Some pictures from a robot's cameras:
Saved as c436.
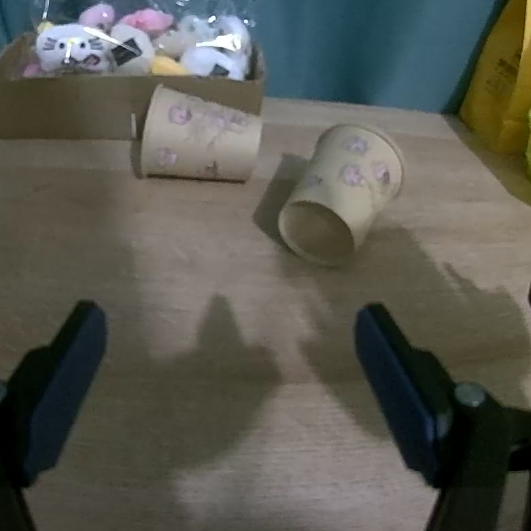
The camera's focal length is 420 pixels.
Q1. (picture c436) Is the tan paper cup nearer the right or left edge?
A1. Right

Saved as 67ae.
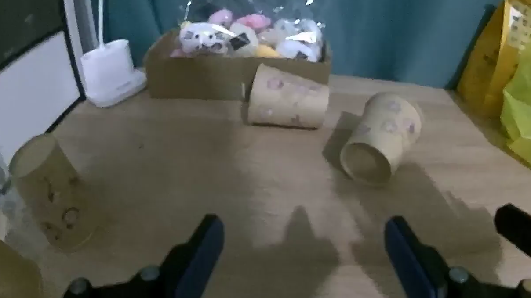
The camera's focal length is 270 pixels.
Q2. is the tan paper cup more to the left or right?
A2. Right

